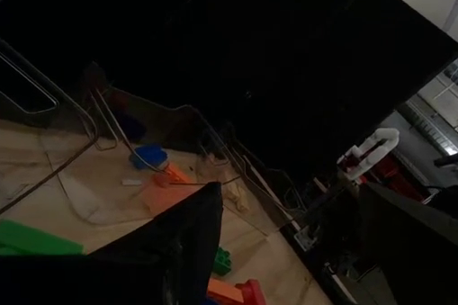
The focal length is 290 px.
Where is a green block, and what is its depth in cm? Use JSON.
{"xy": [222, 263], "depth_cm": 43.4}
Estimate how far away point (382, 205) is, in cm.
8.9
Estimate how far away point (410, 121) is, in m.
3.777
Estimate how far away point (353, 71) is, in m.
1.329
